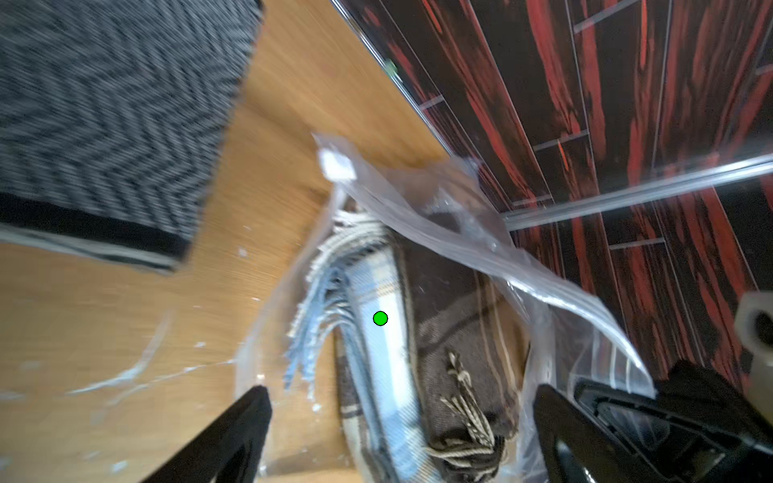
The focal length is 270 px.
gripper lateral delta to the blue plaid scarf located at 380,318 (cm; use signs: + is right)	-0.9
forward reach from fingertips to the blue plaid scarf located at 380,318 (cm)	12.8
